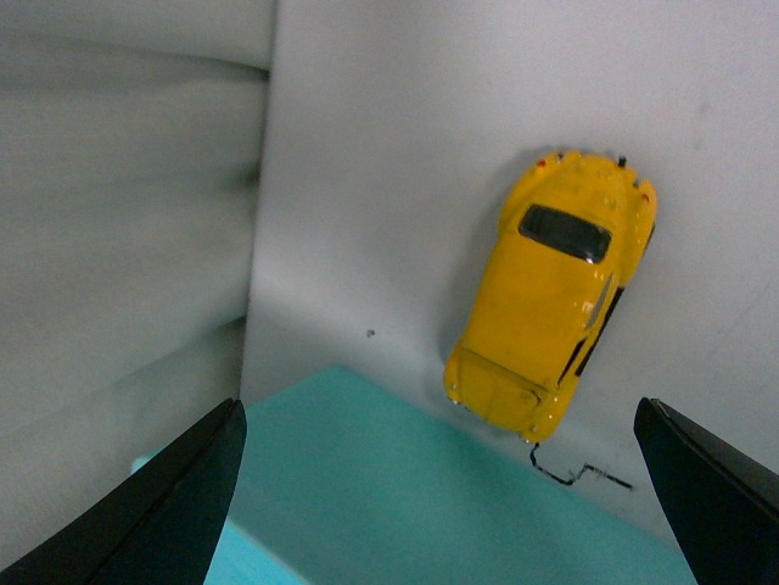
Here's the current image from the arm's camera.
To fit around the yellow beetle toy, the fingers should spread 1.6 in.
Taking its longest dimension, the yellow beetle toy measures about 3.7 in.
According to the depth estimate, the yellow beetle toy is 5.7 in from the camera.
